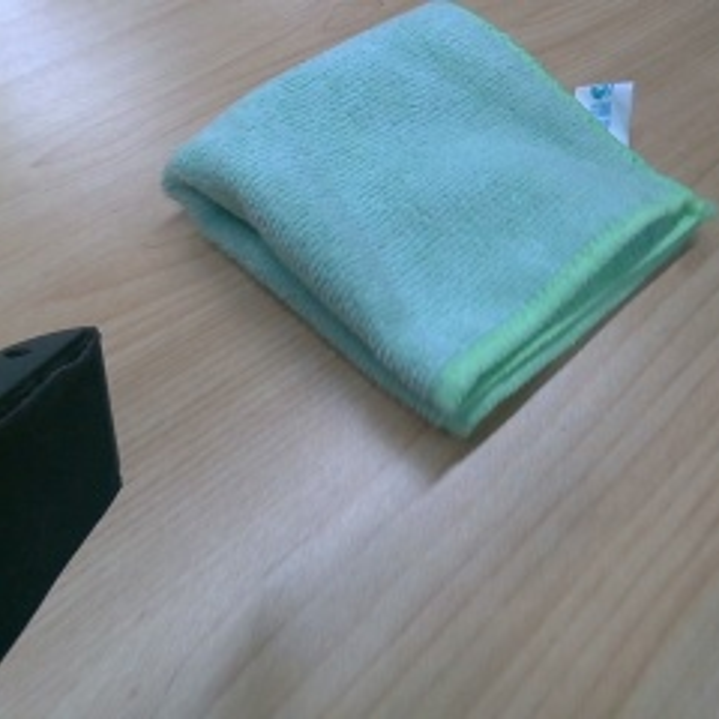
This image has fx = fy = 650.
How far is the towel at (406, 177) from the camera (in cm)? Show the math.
Physical span ≈ 11.7 cm
Edge pixels: (286, 75), (584, 330)
Apparent span = sqrt((584 - 286)^2 + (330 - 75)^2) = 392 px
Distance from the camera = focal length * physical span / apparent span = 650 * 11.7 / 392 = 19.4 cm
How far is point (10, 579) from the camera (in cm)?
6.7
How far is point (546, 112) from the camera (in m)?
0.21
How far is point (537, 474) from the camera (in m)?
0.17
